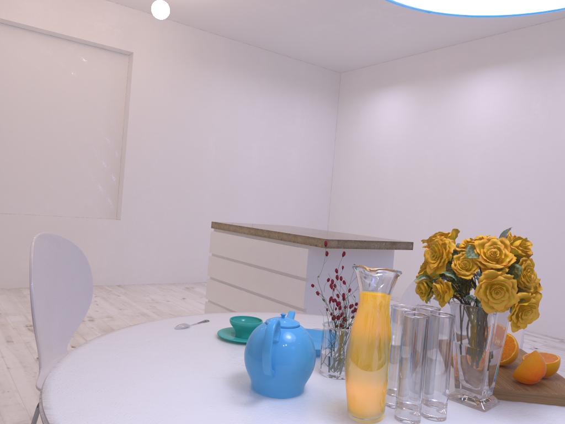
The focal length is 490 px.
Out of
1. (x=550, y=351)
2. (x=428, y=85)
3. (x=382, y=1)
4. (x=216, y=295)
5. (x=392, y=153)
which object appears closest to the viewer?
(x=216, y=295)

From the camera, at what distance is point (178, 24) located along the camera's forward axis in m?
5.46

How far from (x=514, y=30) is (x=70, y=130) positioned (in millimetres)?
4590

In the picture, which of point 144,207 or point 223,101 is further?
point 223,101

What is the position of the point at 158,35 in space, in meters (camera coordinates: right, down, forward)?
(-1.35, -1.93, 5.33)

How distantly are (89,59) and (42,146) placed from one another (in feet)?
3.35

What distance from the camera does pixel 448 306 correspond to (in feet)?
5.25

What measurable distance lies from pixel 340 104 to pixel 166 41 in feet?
8.54

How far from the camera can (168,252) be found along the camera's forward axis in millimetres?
5544

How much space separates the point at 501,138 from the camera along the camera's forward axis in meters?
4.95

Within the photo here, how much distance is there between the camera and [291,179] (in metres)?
6.52

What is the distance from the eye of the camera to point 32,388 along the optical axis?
7.83 ft

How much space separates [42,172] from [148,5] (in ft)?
6.60

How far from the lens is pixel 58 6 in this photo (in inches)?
186

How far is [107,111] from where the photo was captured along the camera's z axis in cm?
519

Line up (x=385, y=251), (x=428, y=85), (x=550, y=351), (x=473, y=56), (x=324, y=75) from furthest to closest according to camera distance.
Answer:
(x=324, y=75) > (x=428, y=85) > (x=473, y=56) > (x=550, y=351) > (x=385, y=251)

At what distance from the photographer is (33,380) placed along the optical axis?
98.0 inches

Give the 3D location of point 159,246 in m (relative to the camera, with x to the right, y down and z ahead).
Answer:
(-1.37, 0.39, 5.48)

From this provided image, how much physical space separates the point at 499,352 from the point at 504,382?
0.40ft

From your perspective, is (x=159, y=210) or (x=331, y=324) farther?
(x=159, y=210)

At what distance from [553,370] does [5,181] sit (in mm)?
4885

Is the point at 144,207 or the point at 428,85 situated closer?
the point at 144,207

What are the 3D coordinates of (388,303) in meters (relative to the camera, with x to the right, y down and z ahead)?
(0.18, 0.16, 0.84)
